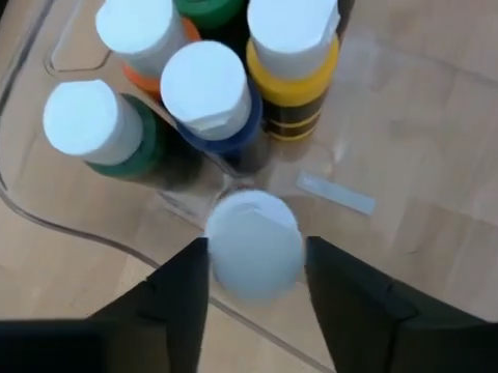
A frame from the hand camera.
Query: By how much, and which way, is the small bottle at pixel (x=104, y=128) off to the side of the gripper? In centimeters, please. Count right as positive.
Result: -4.5
